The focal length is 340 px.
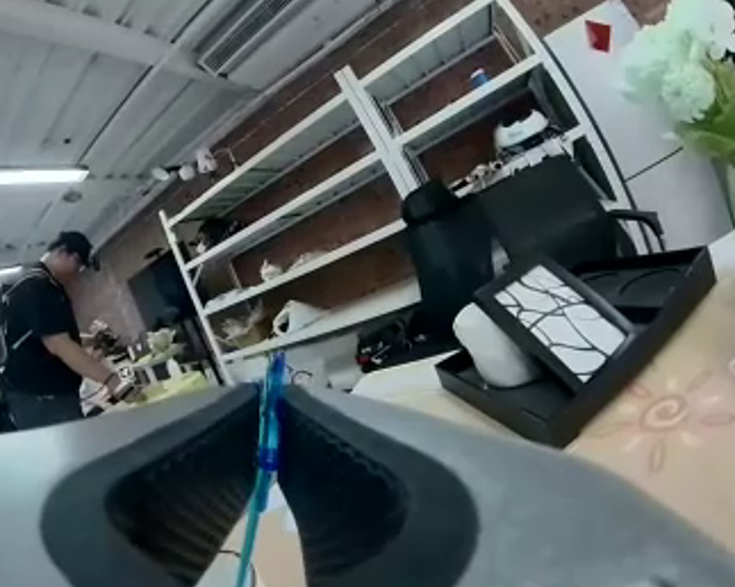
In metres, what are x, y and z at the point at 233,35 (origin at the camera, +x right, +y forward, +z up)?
(-0.814, 1.739, 1.705)

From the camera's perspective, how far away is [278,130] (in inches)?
104.27

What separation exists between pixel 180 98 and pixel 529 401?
10.595 ft

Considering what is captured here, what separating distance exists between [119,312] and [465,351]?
4942 mm

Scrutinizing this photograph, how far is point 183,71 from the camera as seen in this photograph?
1.835 meters

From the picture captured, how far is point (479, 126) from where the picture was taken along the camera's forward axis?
2.173 metres

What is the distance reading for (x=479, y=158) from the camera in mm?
2240

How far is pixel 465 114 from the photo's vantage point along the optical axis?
1.849 metres

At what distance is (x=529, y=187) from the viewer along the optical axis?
1468mm

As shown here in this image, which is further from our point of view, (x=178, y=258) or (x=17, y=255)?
(x=17, y=255)

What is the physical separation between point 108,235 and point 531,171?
4.723 m

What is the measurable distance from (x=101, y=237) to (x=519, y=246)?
4.850 metres

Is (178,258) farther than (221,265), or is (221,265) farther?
(221,265)

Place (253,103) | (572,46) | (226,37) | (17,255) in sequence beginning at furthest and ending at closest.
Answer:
(17,255), (253,103), (226,37), (572,46)

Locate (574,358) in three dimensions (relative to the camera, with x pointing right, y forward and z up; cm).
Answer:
(19.4, 32.5, -6.5)

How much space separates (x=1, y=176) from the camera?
140.6cm

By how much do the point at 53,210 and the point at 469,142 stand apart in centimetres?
428.3

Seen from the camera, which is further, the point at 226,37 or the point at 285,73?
the point at 285,73

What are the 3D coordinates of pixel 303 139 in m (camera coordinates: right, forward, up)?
(-0.407, 2.179, 1.051)

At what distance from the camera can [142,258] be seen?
11.691ft

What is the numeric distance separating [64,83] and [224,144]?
5.142ft

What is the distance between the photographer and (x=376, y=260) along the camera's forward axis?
105.42 inches

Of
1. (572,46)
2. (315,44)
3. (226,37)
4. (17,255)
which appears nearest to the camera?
(572,46)
